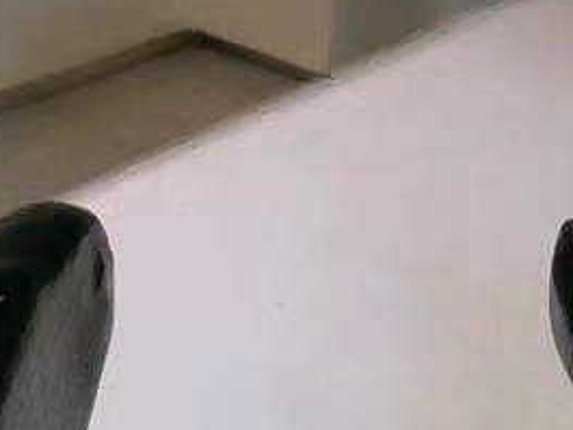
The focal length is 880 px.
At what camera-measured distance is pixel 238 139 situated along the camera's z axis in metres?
0.402

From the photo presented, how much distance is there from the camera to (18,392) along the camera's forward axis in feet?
0.228

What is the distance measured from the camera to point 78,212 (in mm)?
101

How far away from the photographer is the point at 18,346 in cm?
7.1

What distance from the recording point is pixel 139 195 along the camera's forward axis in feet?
1.162
